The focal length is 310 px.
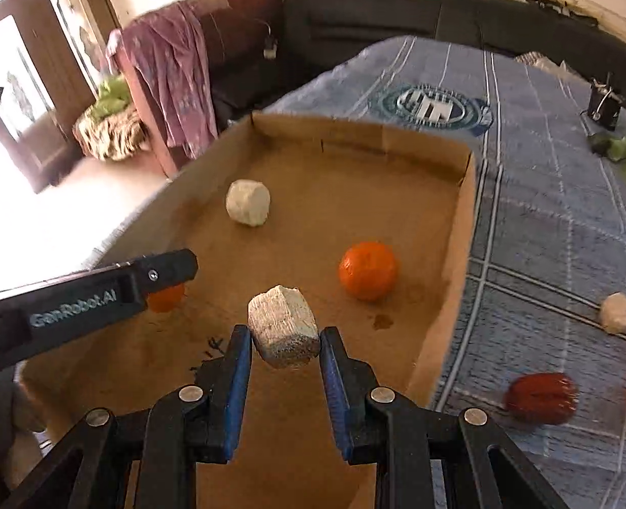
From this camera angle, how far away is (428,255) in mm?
192

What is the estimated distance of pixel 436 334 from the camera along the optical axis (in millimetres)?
139

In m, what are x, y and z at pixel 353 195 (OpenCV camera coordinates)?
(0.031, -0.044, 0.232)

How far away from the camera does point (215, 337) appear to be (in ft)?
0.560

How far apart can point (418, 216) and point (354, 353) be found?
110 millimetres

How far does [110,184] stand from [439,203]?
2.204 meters

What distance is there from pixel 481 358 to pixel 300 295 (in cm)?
10.8

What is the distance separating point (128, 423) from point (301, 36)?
1.631 metres

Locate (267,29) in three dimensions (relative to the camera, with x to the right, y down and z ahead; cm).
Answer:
(-20.3, -117.1, 130.0)

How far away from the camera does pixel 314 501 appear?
111mm

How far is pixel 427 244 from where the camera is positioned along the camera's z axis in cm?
19.7

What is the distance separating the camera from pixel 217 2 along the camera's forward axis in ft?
3.540

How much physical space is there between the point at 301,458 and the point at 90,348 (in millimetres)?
161

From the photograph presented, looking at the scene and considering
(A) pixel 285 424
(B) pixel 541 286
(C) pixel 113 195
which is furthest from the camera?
(C) pixel 113 195

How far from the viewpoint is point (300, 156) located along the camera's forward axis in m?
0.273

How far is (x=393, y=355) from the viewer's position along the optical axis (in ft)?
0.507

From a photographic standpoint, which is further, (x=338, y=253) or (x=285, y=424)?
(x=338, y=253)

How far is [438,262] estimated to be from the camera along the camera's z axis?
0.188 metres

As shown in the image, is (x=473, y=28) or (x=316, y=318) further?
(x=473, y=28)

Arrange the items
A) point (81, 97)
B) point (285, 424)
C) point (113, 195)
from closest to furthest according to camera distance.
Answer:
point (285, 424)
point (113, 195)
point (81, 97)

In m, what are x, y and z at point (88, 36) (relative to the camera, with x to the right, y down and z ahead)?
(-2.110, -2.154, 1.859)

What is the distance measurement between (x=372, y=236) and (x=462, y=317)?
0.079 meters

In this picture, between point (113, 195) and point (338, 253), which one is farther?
point (113, 195)
